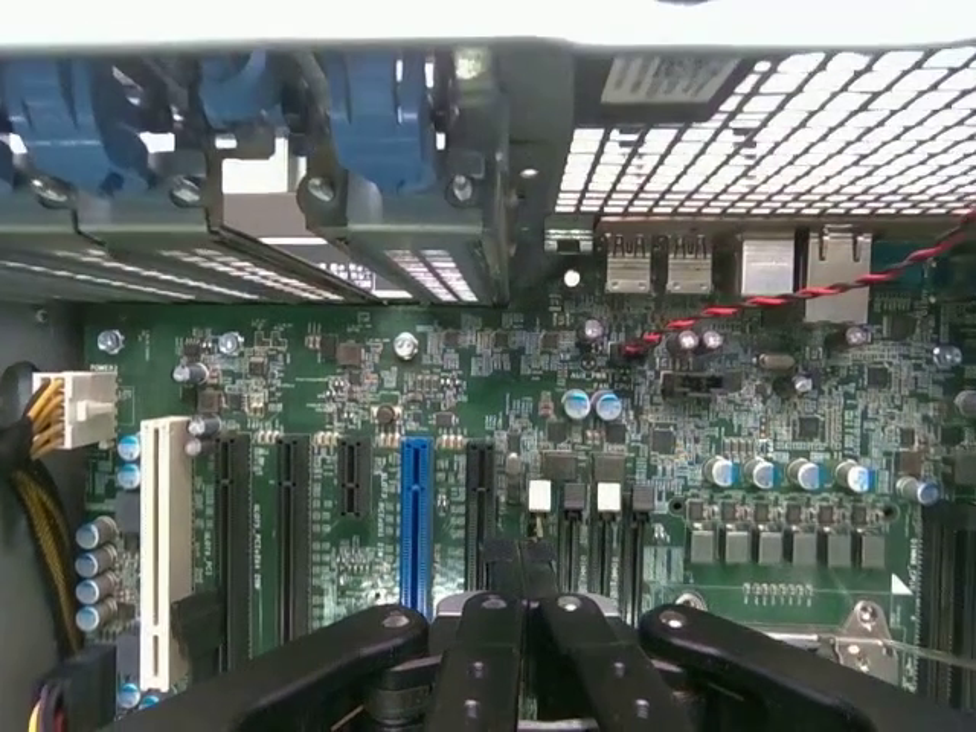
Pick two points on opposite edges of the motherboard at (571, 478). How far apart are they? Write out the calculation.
True size: about 28.1 cm
Opposite edges: (88, 482), (939, 476)
Apparent size = sqrt((939 - 88)^2 + (482 - 476)^2) = 851 px
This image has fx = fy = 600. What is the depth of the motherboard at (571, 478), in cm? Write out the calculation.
Distance from the camera = focal length * true size / apparent size = 600 * 28.1 / 851 = 19.8 cm
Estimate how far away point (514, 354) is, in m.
0.196
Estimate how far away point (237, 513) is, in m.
0.198
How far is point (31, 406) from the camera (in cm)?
17.1
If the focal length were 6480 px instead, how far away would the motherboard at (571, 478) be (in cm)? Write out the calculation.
Distance from the camera = focal length * true size / apparent size = 6480 * 28.1 / 851 = 214.0 cm
